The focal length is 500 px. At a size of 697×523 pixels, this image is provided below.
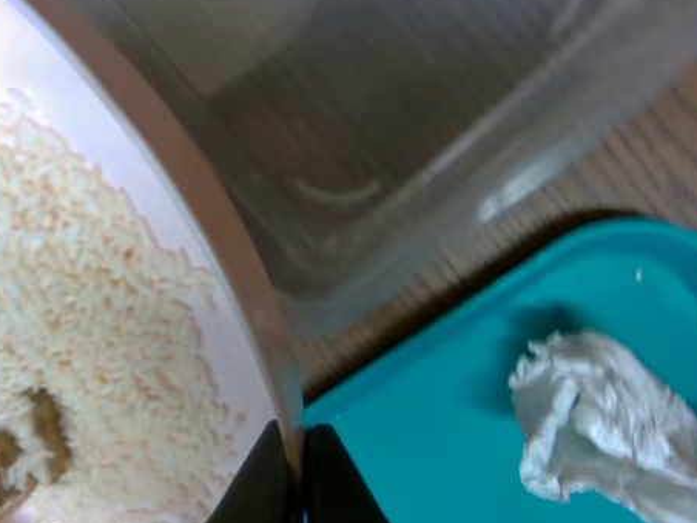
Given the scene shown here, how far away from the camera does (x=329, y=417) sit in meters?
0.250

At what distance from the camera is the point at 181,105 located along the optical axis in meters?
0.235

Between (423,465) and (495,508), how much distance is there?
4.1 centimetres

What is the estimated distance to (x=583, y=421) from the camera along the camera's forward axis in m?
0.188

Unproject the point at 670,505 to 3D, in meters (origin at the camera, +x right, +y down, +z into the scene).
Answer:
(0.113, 0.086, 0.186)

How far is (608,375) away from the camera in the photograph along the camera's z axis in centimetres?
18.6

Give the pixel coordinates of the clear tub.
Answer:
(423,113)

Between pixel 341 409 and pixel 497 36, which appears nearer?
pixel 497 36

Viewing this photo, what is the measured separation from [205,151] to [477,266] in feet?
0.455

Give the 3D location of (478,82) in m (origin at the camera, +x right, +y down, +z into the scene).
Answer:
(0.055, -0.077, 0.221)

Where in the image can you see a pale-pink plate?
(210,238)

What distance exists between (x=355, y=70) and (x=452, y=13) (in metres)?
0.046

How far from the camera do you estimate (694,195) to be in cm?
22.0

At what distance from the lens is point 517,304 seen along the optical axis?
233 millimetres

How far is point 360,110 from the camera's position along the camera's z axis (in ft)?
0.746

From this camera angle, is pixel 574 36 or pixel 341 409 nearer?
pixel 574 36

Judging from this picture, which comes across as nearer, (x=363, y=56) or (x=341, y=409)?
(x=363, y=56)

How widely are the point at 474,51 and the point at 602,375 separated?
0.139m

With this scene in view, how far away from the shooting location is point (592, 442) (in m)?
0.190
